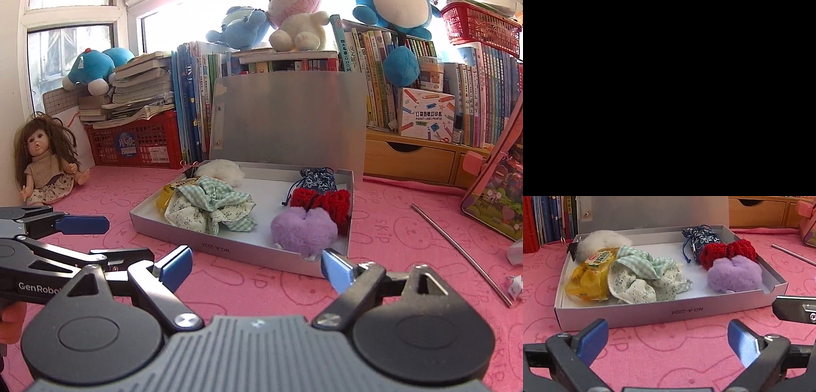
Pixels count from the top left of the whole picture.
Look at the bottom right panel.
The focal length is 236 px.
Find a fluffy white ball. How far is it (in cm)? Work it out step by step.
Pixel: (601, 242)
Endpoints: (576, 251), (623, 235)
Size in pixels = √((623 − 576)² + (251 − 235)²) = 50 px
Physical size ≈ 8.7 cm
Distance = focal length × physical size / size in pixels = 236 × 8.7 / 50 = 41.1 cm
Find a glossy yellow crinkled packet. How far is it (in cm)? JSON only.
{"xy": [589, 278], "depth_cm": 27.2}
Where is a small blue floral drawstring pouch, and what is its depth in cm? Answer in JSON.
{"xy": [700, 240], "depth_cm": 41.0}
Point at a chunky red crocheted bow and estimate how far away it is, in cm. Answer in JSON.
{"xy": [727, 253], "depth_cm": 36.0}
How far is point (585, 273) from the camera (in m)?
0.28
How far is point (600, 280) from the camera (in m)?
0.27
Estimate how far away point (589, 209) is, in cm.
42.9
